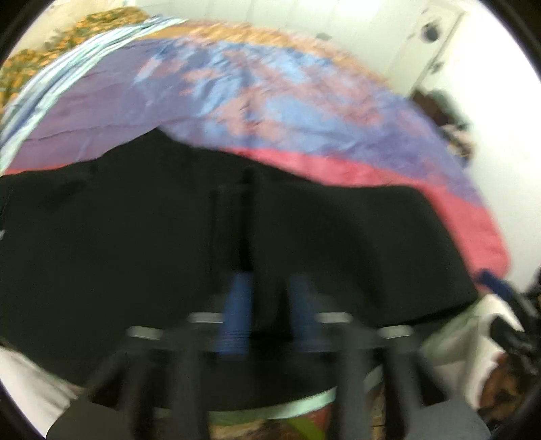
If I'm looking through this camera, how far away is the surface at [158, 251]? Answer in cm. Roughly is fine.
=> 14 cm.
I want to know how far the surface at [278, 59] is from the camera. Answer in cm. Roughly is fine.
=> 47 cm.
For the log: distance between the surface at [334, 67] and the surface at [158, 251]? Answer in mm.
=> 809 mm.
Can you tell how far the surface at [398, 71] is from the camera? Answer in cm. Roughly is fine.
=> 184 cm.
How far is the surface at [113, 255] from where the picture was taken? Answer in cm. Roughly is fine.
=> 13 cm.
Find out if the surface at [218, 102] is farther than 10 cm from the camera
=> Yes.
